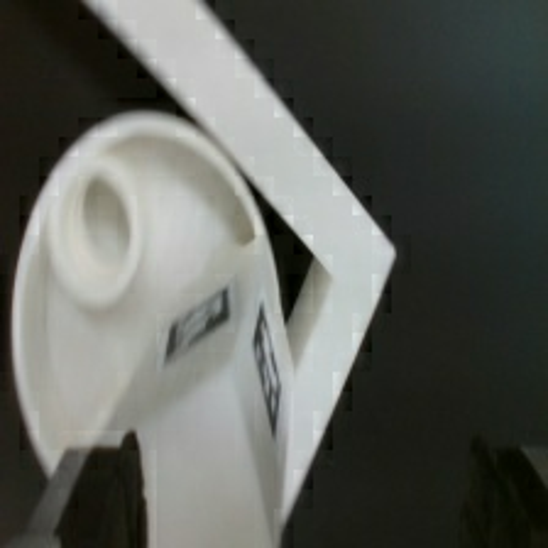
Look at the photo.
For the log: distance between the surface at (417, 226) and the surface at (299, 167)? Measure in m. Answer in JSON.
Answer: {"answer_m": 0.07}
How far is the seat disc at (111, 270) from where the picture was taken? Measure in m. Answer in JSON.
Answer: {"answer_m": 0.17}
